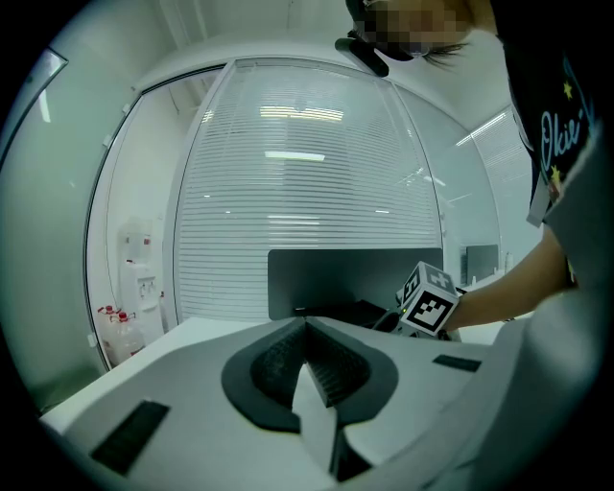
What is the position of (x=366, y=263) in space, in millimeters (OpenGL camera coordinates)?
(217, -76, -484)

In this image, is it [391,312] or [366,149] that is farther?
[366,149]

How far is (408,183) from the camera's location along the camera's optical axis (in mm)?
603

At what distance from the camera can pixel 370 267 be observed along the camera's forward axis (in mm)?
485

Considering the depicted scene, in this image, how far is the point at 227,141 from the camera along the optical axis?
499mm

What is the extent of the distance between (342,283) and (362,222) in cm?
25.0

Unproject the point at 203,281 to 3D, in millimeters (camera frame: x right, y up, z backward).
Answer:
(-362, -142, -444)

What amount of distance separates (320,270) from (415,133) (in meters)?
1.04

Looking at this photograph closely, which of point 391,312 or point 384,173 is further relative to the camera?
point 384,173

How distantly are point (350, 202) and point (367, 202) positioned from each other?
0.08 m

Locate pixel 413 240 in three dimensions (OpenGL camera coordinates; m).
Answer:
(0.495, 0.007, -0.576)

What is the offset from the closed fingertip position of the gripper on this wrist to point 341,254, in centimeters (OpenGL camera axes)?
(11.1, 1.0, -36.3)

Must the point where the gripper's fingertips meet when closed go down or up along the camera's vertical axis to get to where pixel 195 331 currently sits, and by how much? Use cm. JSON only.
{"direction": "down", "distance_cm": 22.1}

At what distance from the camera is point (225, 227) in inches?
18.63

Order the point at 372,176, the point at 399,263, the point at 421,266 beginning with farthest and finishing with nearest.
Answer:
the point at 372,176 → the point at 399,263 → the point at 421,266

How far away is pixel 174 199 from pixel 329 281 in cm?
65.7

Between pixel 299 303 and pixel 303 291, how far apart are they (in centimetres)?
4.3

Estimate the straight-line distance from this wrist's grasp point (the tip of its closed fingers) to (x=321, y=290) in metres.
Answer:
0.36

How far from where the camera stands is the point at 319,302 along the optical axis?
1.482 feet

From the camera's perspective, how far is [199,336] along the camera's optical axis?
1.038 ft

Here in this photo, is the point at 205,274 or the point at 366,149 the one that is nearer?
the point at 205,274

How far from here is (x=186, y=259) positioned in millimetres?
440

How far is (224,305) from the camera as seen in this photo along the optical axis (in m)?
0.45

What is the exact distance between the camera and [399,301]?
0.741ft

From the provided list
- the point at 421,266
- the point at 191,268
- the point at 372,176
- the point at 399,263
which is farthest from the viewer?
the point at 372,176

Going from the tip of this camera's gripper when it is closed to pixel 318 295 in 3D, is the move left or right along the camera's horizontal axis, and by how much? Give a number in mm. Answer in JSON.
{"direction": "right", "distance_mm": 33}

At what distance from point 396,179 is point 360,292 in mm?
550
